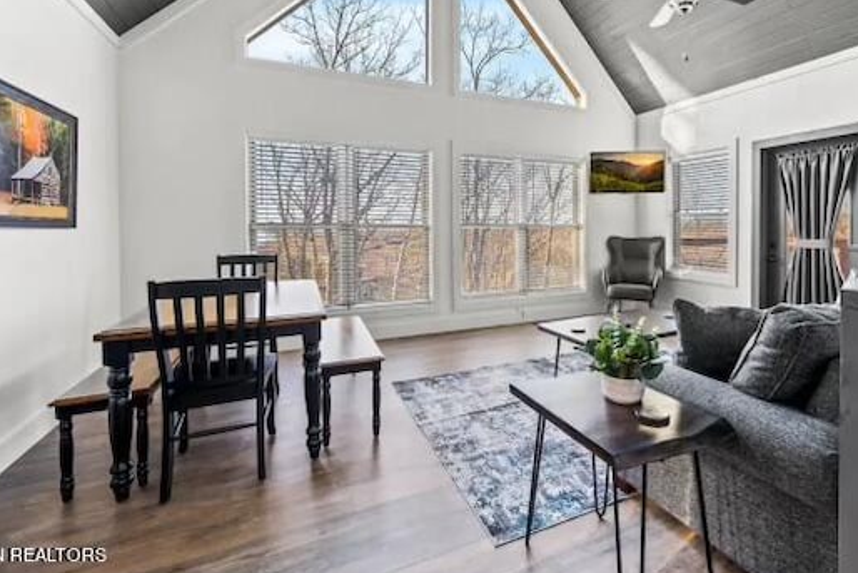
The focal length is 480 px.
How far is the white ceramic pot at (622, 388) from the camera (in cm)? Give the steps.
Endpoints: (601, 387), (644, 393)
Actual span ≈ 15.9 cm
Apparent span = √((644 − 601)² + (393 − 387)²) = 43 px
Depth = focal length × actual span / apparent span = 480 × 15.9 / 43 = 177.5 cm
